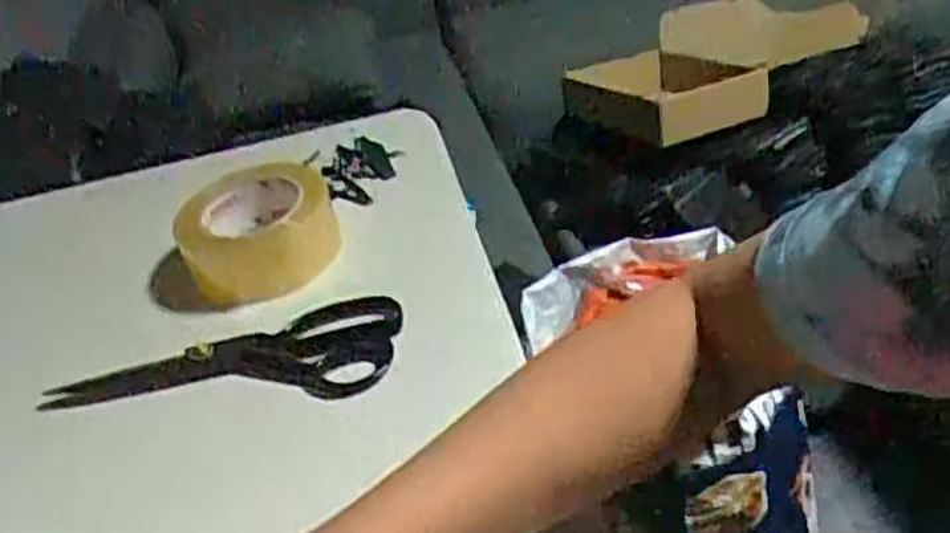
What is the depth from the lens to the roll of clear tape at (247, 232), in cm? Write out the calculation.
Edge pixels: (182, 258), (333, 207)
True size across the line of sight ≈ 12.0 cm
Size in the image = √((333 − 182)² + (258 − 207)²) = 159 px
Focal length ≈ 880 px
Depth = focal length × true size ÷ size in the image = 880 × 12.0 ÷ 159 = 66.4 cm
